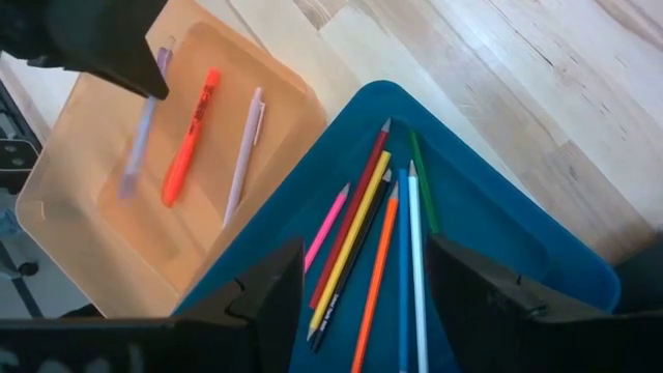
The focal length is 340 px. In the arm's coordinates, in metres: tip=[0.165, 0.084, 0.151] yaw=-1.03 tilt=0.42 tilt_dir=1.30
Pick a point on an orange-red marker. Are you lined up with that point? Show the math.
Orange-red marker: pixel (190, 133)
Spot straight below the gripper: (405, 201)
Error right in the picture ≈ -0.202 m
Error up in the picture ≈ 0.058 m
Picture right, in the arm's axes = (cos(yaw), sin(yaw)) = (cos(-1.03), sin(-1.03)) = (0.515, -0.857)
Picture up, in the arm's axes = (-sin(yaw), cos(yaw)) = (0.857, 0.515)
Move = error right × picture right + error up × picture up = -0.202 × (0.515, -0.857) + 0.058 × (0.857, 0.515) = (-0.054, 0.203) m
Target = tip + move = (0.165, 0.084) + (-0.054, 0.203) = (0.111, 0.287) m
Length of the move = √((-0.054)² + 0.203²) = 0.210 m
Lined up (within 0.02 m)? 0.210 ≥ 0.02, so no
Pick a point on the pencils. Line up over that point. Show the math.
Pencils: pixel (381, 251)
Spot straight below the gripper: (405, 201)
Error right in the picture ≈ -0.018 m
Error up in the picture ≈ -0.040 m
Picture right, in the arm's axes = (cos(yaw), sin(yaw)) = (cos(-1.03), sin(-1.03)) = (0.515, -0.857)
Picture up, in the arm's axes = (-sin(yaw), cos(yaw)) = (0.857, 0.515)
Move = error right × picture right + error up × picture up = -0.018 × (0.515, -0.857) + (-0.040) × (0.857, 0.515) = (-0.044, -0.005) m
Target = tip + move = (0.165, 0.084) + (-0.044, -0.005) = (0.121, 0.079) m
Length of the move = √((-0.044)² + (-0.005)²) = 0.044 m
Already lined up (within 0.02 m)? 0.044 ≥ 0.02, so no
